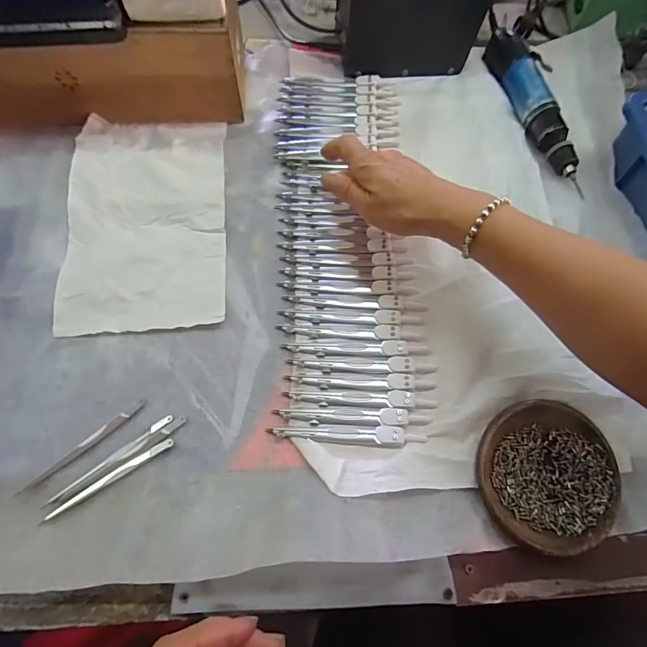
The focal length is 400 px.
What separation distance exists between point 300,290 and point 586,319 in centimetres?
23.7

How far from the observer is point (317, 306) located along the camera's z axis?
38.2 cm

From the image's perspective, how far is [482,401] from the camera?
33.7cm

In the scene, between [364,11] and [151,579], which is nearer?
[151,579]

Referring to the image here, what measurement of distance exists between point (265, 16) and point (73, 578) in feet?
2.15

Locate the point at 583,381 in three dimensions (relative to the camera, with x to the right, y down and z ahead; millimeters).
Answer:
(218, 49, 328)

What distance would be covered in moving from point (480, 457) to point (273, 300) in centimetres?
22.8

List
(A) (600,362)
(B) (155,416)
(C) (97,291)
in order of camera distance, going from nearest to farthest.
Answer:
1. (A) (600,362)
2. (B) (155,416)
3. (C) (97,291)

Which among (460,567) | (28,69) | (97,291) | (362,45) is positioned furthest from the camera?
(362,45)

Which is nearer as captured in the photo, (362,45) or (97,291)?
(97,291)

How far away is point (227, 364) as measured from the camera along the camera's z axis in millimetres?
360

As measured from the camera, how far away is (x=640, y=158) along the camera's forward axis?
40.7 cm

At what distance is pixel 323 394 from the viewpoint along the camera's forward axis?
0.35 m

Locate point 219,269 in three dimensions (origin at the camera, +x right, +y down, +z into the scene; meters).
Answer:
(-0.100, -0.052, 0.396)

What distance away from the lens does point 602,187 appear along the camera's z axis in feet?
1.50

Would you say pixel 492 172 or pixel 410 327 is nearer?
pixel 410 327

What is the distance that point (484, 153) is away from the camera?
1.489ft

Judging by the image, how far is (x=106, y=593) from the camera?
0.29m

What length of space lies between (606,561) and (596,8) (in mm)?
651

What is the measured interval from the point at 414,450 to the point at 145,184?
0.37 m

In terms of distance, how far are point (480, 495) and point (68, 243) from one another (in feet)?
1.44

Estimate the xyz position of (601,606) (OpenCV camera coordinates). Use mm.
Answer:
(283, 288, 387)

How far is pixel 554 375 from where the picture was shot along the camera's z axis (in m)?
0.34
